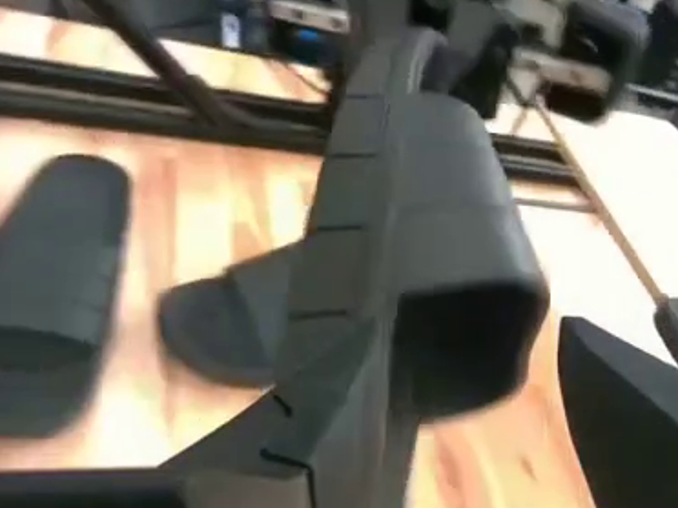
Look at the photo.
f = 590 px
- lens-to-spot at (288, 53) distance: 0.32 m
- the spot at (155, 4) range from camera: 2.07 m
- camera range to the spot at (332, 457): 0.06 m
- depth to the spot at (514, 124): 0.81 m
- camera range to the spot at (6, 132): 0.57 m
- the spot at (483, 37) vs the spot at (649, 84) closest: the spot at (483, 37)
